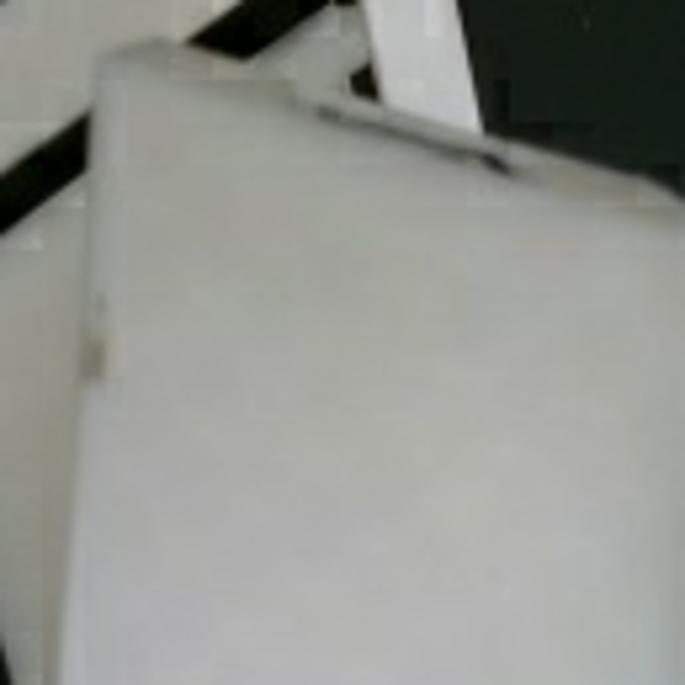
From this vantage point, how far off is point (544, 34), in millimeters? ~232 mm
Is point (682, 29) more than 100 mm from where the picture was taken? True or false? True
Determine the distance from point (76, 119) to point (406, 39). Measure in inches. ~3.3 in
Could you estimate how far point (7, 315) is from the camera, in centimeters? ~9.9 cm
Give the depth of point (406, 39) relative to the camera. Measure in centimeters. ~20.6 cm
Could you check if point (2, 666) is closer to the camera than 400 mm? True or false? True
